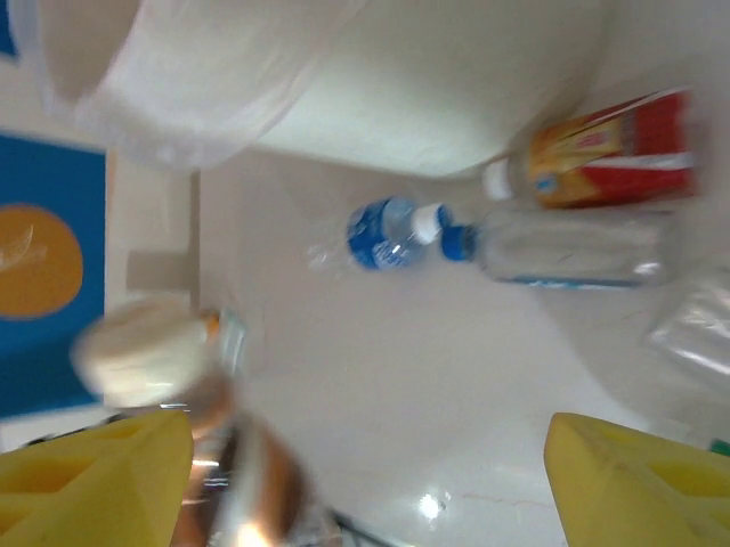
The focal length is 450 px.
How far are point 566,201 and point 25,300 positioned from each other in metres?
0.718

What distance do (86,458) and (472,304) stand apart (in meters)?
0.350

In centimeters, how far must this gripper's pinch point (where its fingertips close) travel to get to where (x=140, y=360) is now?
7.0

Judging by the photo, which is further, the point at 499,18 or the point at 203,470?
the point at 499,18

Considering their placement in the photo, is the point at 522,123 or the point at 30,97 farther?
the point at 30,97

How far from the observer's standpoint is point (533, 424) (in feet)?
1.150

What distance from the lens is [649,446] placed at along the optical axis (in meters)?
0.075

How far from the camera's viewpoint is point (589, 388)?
0.322m

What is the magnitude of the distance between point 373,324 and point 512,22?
1.022 feet

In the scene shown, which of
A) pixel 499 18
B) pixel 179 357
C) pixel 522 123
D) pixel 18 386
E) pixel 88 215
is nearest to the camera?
pixel 179 357

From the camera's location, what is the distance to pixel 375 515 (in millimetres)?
465

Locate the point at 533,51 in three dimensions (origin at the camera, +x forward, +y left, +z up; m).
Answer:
(0.258, -0.099, 0.129)

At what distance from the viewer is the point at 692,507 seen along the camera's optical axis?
0.192ft

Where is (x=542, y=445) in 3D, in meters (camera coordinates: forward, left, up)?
(0.345, -0.139, -0.133)

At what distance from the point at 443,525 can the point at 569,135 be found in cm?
34.6

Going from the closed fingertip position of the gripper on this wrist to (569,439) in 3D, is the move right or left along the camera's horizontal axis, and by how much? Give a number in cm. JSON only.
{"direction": "right", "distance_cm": 3.8}

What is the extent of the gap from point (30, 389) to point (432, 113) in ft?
2.278

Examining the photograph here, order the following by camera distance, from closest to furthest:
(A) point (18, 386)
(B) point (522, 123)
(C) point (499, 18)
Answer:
(C) point (499, 18) → (B) point (522, 123) → (A) point (18, 386)

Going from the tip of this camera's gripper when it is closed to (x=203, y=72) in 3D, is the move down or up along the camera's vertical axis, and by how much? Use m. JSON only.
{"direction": "up", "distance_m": 0.105}

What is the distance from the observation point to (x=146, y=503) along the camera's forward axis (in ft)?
0.251

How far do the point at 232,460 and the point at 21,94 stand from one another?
764mm

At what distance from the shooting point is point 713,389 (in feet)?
0.893

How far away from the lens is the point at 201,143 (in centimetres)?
20.4

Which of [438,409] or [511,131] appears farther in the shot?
[438,409]

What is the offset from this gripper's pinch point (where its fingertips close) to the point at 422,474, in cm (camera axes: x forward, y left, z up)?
(33.0, -5.5, -15.7)

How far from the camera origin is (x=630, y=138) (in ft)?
0.839

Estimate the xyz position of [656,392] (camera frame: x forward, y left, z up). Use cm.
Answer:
(29.3, -19.4, -7.9)
